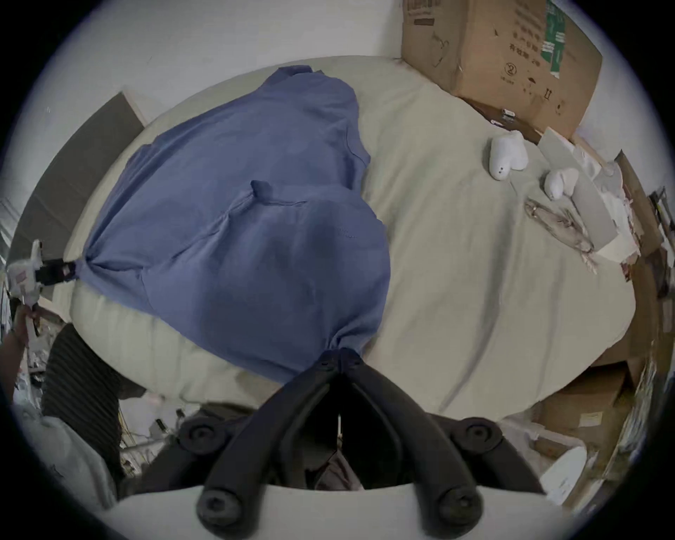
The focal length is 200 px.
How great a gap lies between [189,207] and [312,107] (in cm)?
21.4

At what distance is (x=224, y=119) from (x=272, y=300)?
27.7 centimetres

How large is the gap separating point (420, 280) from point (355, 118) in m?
0.245

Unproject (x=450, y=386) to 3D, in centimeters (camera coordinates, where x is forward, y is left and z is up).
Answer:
(11.2, -8.1, -8.3)

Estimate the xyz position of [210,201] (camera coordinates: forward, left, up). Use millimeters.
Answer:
(174, 134, 73)

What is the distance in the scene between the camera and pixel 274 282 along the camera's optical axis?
148mm

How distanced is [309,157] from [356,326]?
176mm

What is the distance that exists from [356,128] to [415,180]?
0.117 metres

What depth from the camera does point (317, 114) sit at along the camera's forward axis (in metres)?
0.221

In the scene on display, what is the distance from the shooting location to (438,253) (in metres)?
0.149

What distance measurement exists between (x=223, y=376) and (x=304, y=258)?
118mm

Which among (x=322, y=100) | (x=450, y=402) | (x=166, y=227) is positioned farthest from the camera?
(x=322, y=100)

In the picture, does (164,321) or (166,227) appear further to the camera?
(166,227)

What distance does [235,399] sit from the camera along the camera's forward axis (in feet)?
0.406

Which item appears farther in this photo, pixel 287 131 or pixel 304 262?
pixel 287 131

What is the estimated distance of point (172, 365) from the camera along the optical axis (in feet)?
0.421

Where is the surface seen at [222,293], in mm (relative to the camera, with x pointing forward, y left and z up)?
(143, 93, -18)

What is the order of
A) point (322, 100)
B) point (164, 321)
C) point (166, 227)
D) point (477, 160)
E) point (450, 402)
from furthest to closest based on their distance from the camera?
1. point (322, 100)
2. point (477, 160)
3. point (166, 227)
4. point (164, 321)
5. point (450, 402)

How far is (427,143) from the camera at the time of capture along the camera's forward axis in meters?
0.207

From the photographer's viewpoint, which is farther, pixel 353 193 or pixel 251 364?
pixel 353 193

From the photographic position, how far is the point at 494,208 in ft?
0.547

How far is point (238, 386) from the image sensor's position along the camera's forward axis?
0.127 m

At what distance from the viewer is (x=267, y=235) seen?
15.9 cm
